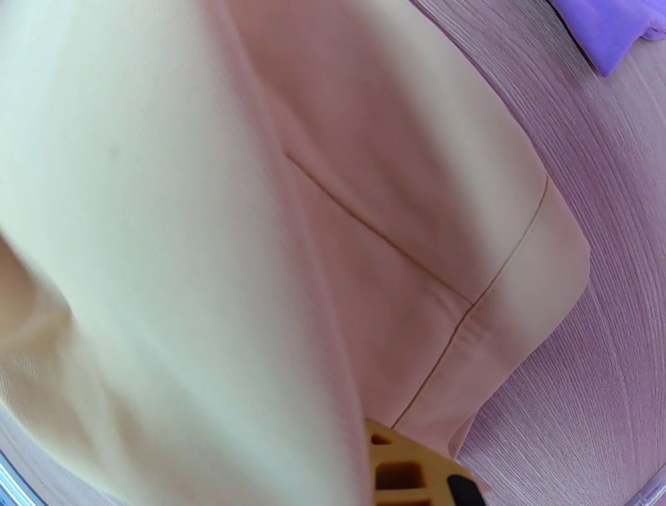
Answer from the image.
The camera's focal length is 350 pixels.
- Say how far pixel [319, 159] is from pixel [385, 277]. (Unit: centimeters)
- 4.5 cm.
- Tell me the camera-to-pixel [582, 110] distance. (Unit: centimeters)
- 11.0 cm.
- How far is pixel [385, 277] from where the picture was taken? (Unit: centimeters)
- 11.8 cm.
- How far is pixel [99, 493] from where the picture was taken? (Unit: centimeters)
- 12.3 cm.
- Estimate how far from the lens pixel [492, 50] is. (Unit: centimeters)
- 10.5 cm.
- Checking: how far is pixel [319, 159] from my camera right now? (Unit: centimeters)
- 11.0 cm.
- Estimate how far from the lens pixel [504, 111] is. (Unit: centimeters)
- 10.9 cm.
